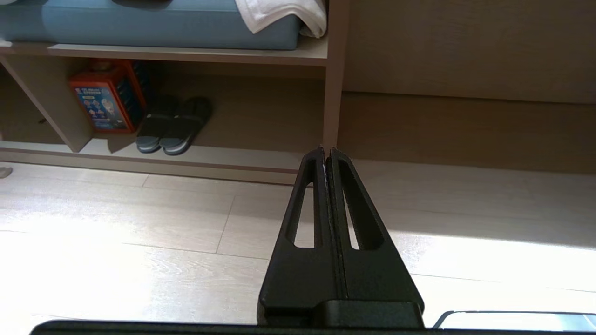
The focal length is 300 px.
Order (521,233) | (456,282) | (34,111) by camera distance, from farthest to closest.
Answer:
(34,111), (521,233), (456,282)

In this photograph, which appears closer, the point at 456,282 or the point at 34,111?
the point at 456,282

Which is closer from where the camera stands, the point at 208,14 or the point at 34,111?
the point at 208,14

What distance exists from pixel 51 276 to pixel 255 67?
36.60 inches

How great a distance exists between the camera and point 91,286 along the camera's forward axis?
758 millimetres

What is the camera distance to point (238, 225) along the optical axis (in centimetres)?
87.2

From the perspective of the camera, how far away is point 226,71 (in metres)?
1.249

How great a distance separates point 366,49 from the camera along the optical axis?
1.143m

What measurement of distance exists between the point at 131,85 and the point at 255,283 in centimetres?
76.5

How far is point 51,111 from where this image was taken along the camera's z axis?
0.870 m

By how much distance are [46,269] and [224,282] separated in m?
0.480

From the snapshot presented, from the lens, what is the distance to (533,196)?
2.978 feet

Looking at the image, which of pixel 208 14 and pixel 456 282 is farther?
pixel 456 282

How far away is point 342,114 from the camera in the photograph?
1.174 meters

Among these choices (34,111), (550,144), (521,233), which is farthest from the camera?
(34,111)

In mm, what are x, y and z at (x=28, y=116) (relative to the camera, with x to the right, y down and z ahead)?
(-999, -202, 1112)

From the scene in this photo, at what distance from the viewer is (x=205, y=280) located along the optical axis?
0.766 metres

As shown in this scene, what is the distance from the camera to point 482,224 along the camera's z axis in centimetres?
85.1

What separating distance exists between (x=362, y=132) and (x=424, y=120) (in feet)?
0.816

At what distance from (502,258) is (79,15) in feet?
3.825

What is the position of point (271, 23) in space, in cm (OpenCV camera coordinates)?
(-5.4, -30.2, 61.6)

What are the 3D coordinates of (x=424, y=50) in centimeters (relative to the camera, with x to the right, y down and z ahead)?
(46.9, -44.7, 111.5)

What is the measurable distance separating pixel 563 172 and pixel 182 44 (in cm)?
118.6
